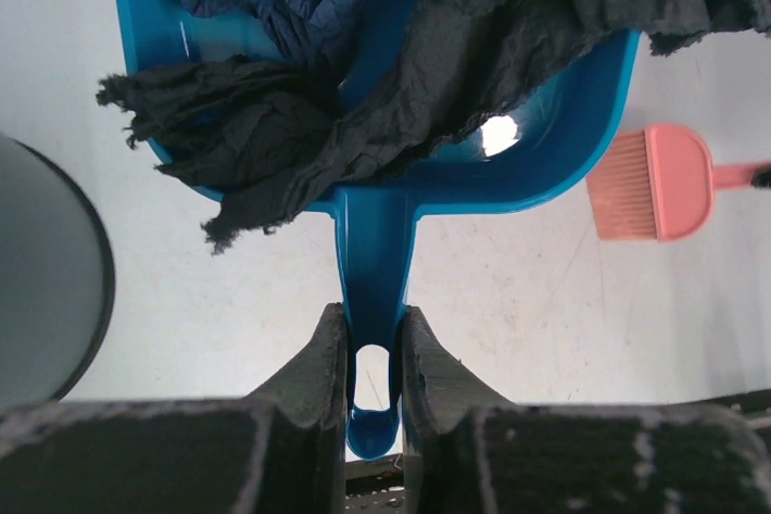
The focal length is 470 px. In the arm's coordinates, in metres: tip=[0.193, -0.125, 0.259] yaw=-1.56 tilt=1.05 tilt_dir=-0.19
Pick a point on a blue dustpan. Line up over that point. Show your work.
Blue dustpan: at (467, 182)
Spot straight below the gripper: (289, 324)
Gap right in the picture: about 0.013 m
Gap up in the picture: about 0.036 m
Picture right, in the arm's axes = (cos(yaw), sin(yaw)) = (cos(-1.56), sin(-1.56)) = (0.011, -1.000)
Picture up, in the arm's axes = (-sin(yaw), cos(yaw)) = (1.000, 0.011)
Move = gap right * picture right + gap up * picture up = 0.013 * (0.011, -1.000) + 0.036 * (1.000, 0.011) = (0.036, -0.013) m
New position = tip + move = (0.193, -0.125) + (0.036, -0.013) = (0.229, -0.138) m
Length of the move = sqrt(0.036^2 + (-0.013)^2) = 0.038 m
Lined up before moving (within 0.02 m)? 0.038 >= 0.02, so no
